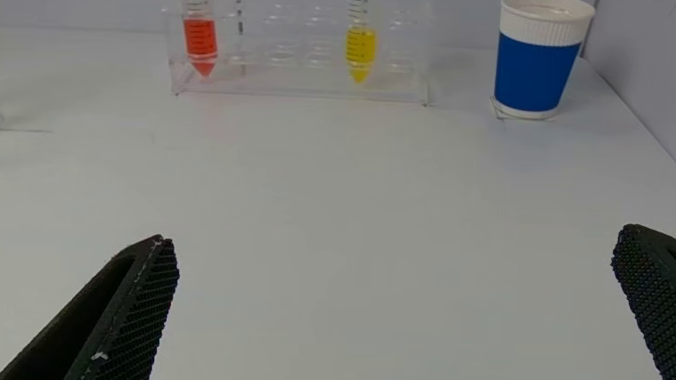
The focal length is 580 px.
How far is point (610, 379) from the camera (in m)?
0.281
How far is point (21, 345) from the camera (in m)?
0.283
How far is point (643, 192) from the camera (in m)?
0.427
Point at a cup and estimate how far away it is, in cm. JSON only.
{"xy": [546, 19], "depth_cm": 45.4}
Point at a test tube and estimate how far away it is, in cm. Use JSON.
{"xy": [198, 19], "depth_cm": 51.3}
